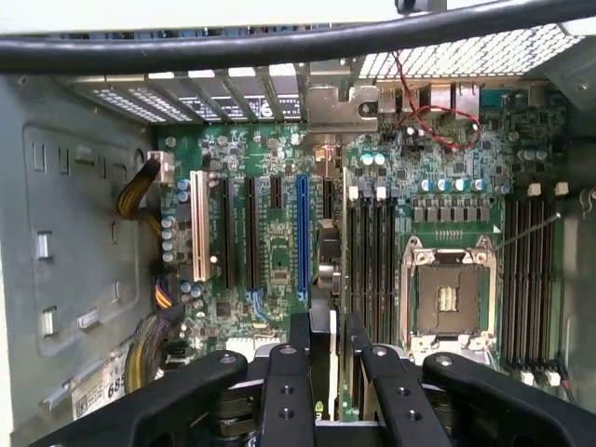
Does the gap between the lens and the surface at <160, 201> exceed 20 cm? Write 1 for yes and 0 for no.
1
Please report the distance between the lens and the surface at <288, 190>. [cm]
Roughly 29.2 cm.
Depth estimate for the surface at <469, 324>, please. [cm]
About 29.3 cm.
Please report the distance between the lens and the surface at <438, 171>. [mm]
The surface at <438, 171> sits about 287 mm away.
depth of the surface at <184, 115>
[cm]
It's about 26.3 cm away.
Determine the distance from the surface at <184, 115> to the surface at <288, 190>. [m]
About 0.094 m apart.
